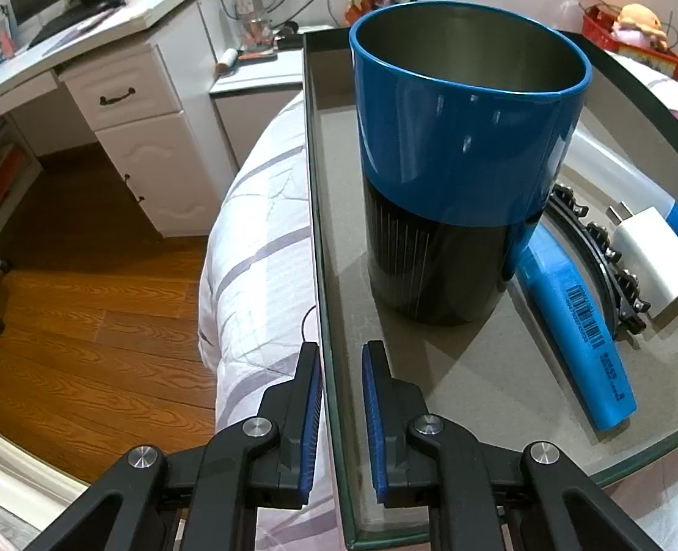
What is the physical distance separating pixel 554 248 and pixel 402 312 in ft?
0.25

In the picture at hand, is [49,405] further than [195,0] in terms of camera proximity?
Yes

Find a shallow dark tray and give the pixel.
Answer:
(331, 222)

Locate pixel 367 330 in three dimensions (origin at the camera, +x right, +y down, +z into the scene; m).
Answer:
(0.012, 0.024, 0.160)

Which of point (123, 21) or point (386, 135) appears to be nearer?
point (386, 135)

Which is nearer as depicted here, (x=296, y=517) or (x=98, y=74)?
(x=296, y=517)

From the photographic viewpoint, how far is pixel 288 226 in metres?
0.19

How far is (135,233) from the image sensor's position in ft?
3.81

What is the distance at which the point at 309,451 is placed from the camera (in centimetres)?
7.9

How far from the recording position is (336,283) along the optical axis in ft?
0.57

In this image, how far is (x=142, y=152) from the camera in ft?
2.75

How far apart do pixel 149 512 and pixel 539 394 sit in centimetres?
14.3

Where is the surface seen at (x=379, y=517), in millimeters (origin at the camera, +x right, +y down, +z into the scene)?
(15, 87, 115)

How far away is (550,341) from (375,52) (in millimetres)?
136

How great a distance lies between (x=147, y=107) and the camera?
0.73 metres

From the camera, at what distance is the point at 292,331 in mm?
161

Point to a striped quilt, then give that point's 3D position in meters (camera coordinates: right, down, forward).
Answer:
(258, 197), at (-0.047, -0.045, 0.213)

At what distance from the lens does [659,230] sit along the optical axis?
0.470 ft

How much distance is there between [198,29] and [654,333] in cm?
102.9

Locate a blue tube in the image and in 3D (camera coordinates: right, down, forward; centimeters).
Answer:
(575, 313), at (10.0, 1.7, 13.6)

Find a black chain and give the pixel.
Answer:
[606,258]

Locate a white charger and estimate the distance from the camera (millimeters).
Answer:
[655,252], 137 millimeters
